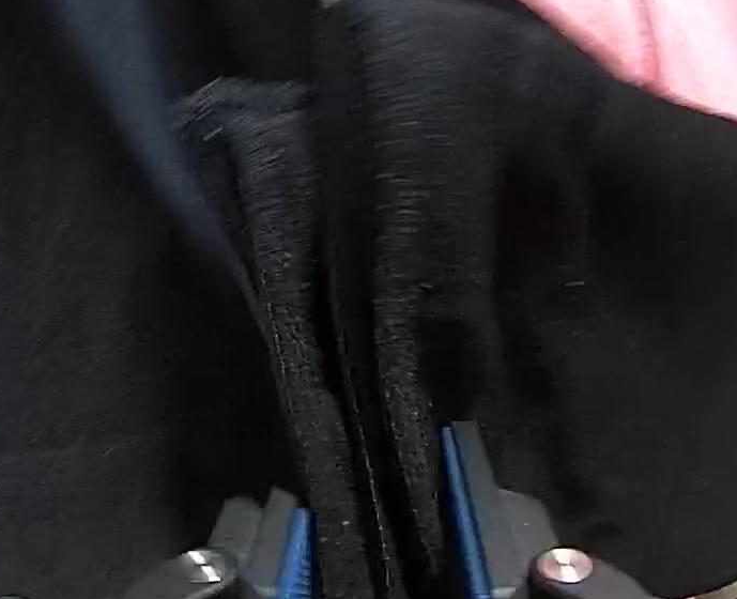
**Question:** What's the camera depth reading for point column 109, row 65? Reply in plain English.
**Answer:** Around 11.1 cm.

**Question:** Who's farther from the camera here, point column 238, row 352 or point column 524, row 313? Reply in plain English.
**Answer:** Point column 524, row 313 sits farther back.

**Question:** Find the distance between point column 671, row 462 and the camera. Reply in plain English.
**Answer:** Around 19.6 cm.

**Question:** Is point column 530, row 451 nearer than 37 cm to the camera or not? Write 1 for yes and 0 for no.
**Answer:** 1

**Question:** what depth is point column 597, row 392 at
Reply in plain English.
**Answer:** Its depth is about 17.9 cm.

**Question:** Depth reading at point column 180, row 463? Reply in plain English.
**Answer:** Roughly 12.0 cm from the viewpoint.

